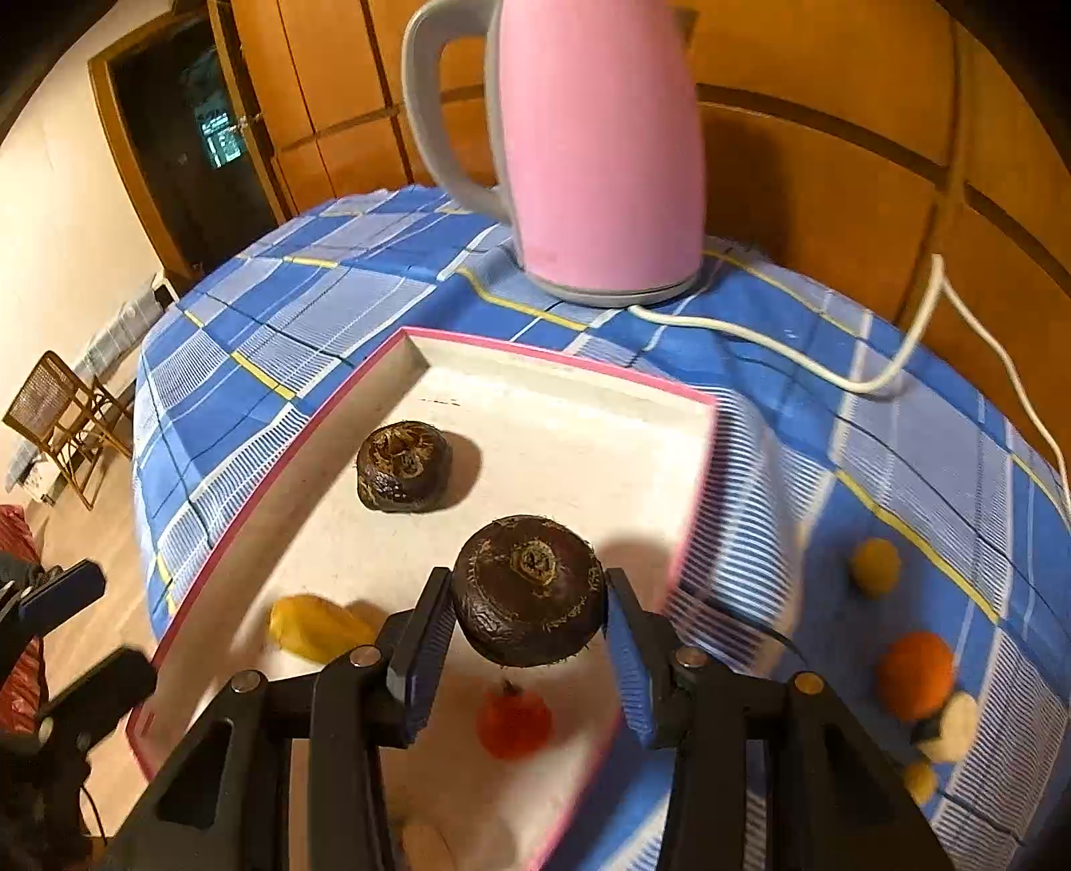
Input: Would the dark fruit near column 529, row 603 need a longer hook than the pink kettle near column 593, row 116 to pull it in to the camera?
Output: no
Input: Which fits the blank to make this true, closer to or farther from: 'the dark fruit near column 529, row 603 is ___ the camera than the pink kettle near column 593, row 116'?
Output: closer to
